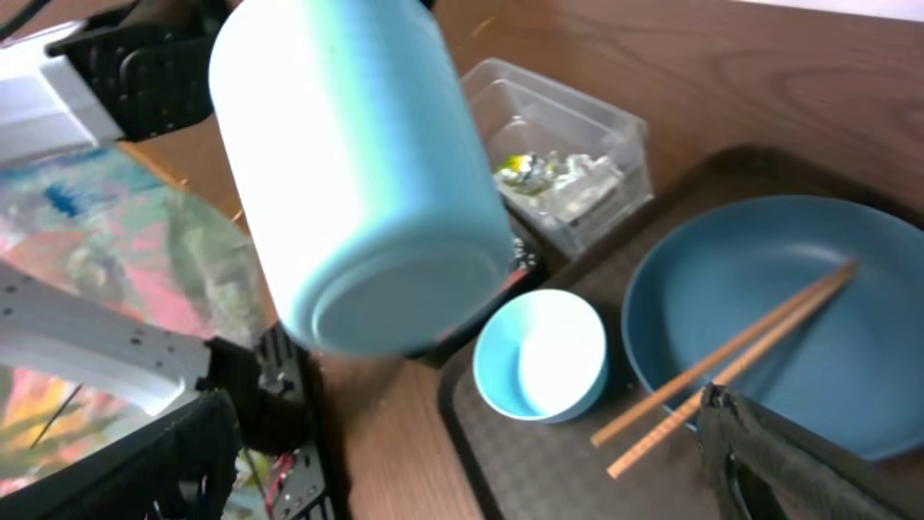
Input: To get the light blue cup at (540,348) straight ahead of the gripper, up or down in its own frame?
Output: down
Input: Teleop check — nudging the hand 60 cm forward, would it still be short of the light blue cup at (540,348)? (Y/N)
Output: N
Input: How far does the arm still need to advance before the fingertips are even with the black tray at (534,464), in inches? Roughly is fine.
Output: 8 in
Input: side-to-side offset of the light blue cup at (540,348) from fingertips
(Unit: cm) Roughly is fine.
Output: right by 8 cm
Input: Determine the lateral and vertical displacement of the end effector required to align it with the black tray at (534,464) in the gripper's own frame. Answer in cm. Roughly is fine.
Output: right by 6 cm, then down by 25 cm
